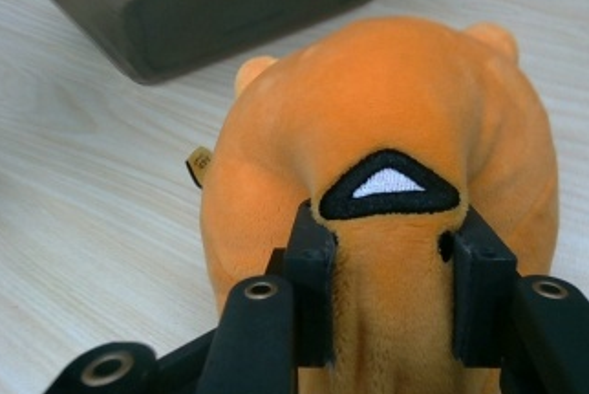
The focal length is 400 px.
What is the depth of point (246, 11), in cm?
25.7
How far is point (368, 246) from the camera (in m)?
0.080
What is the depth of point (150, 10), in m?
0.234
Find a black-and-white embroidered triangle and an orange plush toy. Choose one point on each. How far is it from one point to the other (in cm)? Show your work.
Black-and-white embroidered triangle: at (388, 186), depth: about 8.2 cm
Orange plush toy: at (386, 127), depth: about 8.4 cm
Gap across the image: about 1.2 cm
Depth gap = 8.4 - 8.2 = 0.2 cm
Distance = sqrt(gap across the image^2 + depth gap^2) = sqrt(1.2^2 + 0.2^2) = 1.2 cm
